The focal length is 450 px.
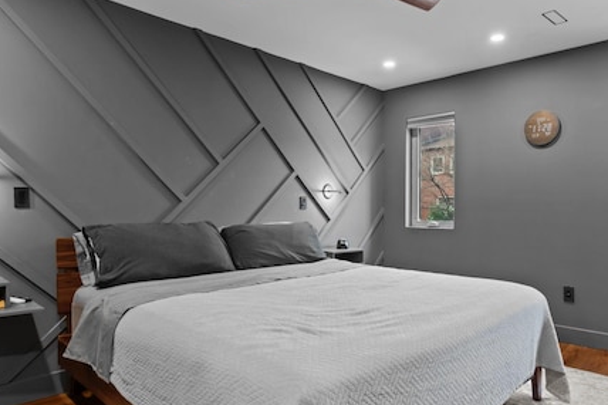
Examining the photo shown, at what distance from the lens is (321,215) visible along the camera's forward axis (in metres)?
4.51

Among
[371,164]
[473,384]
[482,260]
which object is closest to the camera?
[473,384]

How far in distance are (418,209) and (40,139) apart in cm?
356

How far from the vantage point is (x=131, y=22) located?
3.33 metres

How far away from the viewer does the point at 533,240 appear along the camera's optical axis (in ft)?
12.8

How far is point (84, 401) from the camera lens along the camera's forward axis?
9.18 feet

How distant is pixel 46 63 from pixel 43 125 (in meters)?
0.39

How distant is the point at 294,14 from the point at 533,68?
2.21 meters

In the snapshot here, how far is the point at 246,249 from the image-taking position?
3397 mm

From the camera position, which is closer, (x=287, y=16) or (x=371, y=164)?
(x=287, y=16)

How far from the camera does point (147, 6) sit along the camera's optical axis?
327 centimetres

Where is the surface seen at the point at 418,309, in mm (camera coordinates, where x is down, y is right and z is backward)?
(494, 532, -2035)

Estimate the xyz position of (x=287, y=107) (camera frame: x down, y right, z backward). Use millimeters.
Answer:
(-866, -132, -4234)

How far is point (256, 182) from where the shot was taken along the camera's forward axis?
397cm

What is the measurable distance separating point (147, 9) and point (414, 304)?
2695 millimetres

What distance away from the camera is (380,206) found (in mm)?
5153

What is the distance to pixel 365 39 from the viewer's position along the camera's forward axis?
369cm

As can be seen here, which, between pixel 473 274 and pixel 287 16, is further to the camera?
pixel 473 274

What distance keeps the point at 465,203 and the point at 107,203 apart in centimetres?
318

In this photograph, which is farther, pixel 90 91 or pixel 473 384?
pixel 90 91

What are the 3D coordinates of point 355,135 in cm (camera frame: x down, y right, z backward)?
(-71, 57, -488)

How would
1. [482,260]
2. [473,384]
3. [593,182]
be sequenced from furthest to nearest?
[482,260], [593,182], [473,384]

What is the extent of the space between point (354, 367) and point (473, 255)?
10.8 ft
